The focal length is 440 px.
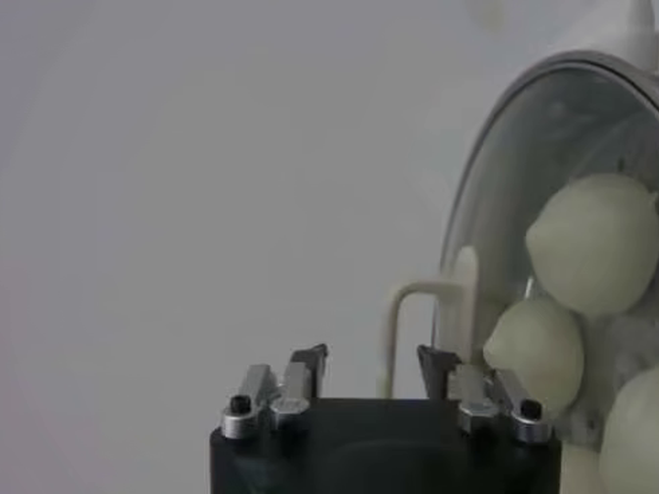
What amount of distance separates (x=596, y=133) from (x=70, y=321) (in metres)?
0.611

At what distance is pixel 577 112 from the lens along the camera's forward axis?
24.2 cm

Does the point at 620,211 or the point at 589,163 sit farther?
the point at 589,163

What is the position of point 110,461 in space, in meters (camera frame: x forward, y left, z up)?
(0.586, 0.285, -0.279)

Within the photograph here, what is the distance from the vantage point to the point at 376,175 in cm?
54.5

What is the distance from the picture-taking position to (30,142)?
22.47 inches

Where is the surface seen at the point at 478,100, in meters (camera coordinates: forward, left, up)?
(0.528, -0.181, 0.178)

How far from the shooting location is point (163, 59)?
1.789ft

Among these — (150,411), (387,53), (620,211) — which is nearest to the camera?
(620,211)

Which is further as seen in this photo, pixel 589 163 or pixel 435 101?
pixel 435 101

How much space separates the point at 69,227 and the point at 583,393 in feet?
1.935

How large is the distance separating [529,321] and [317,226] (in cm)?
30.6

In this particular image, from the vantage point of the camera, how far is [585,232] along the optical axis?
0.718 feet

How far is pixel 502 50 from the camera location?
1.717ft

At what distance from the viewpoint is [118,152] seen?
560 millimetres

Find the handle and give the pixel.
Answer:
(463, 302)

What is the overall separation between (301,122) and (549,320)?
0.370 m

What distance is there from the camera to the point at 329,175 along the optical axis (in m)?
0.547
